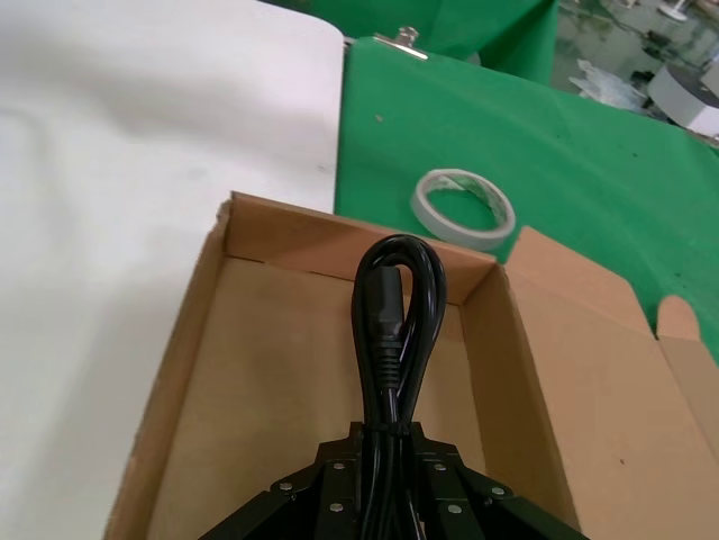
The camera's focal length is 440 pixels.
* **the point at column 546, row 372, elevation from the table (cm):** 4.6
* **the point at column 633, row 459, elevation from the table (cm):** 2.9
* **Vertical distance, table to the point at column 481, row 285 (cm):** 2.7
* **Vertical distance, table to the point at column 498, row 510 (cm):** 13.3
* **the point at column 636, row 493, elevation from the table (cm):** 3.2
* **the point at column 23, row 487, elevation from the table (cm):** 0.0
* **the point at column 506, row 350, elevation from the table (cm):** 3.4
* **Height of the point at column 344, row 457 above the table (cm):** 11.3
